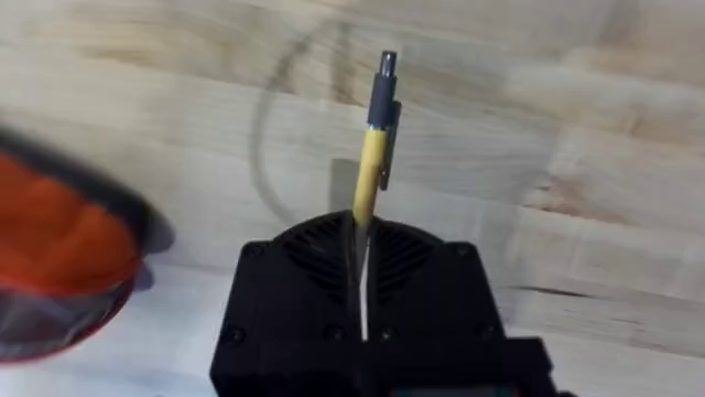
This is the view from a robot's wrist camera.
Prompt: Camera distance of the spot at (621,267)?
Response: around 28.4 cm

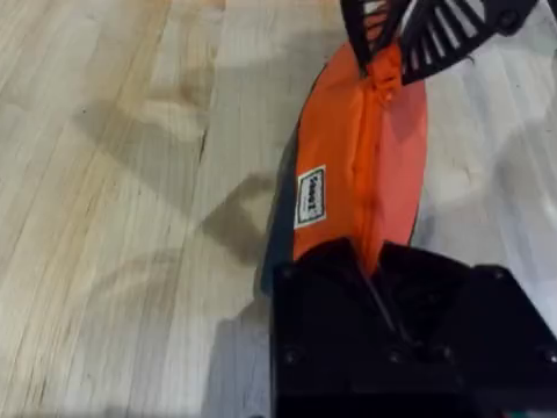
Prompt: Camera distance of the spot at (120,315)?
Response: around 22.4 cm

